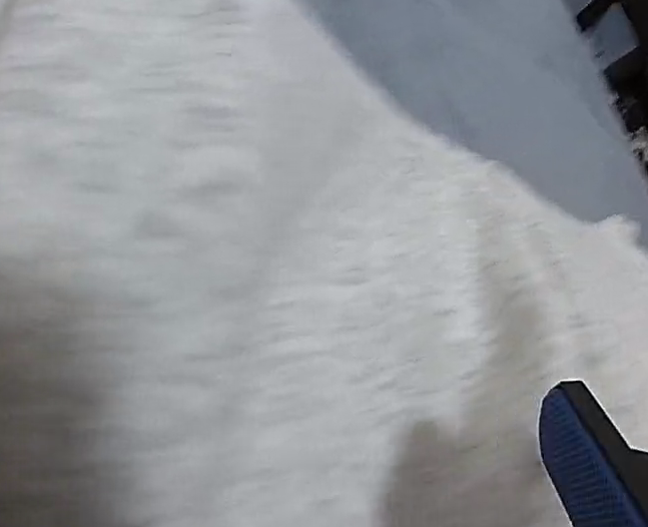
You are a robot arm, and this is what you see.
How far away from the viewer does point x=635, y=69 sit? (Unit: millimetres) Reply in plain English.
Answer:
The range from the camera to point x=635, y=69 is 954 millimetres.
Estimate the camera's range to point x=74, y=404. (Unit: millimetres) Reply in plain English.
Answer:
Relative to the camera, point x=74, y=404 sits at a depth of 76 millimetres.
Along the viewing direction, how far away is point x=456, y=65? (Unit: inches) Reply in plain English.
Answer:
The camera is separated from point x=456, y=65 by 12.6 inches.
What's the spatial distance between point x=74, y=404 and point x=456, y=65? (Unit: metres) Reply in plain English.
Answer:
Going straight from point x=74, y=404 to point x=456, y=65 covers 0.294 metres.
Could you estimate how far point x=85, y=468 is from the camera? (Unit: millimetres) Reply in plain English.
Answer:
Point x=85, y=468 lies at roughly 74 millimetres from the camera.
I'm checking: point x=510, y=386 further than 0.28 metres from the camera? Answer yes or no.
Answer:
no
